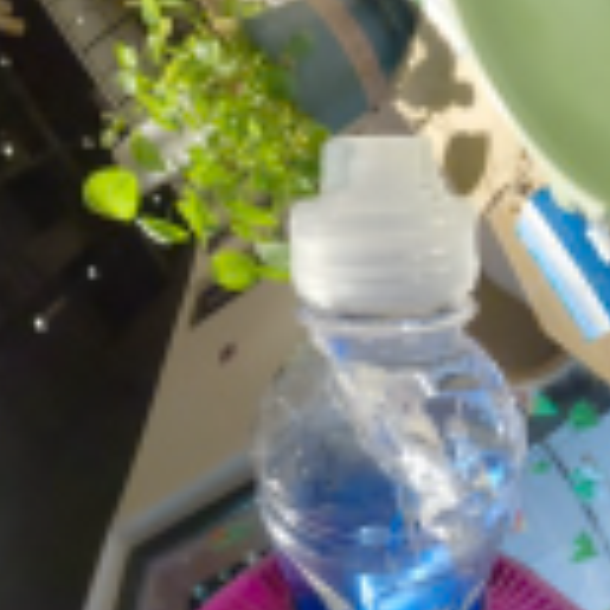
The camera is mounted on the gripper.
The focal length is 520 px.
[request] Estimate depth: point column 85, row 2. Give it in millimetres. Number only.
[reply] 5089
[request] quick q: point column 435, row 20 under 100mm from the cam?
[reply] No
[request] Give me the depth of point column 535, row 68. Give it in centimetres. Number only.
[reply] 13.4
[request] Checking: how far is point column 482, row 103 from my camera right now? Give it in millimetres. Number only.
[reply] 324
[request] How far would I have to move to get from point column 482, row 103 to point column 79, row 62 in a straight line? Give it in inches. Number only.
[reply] 251.5
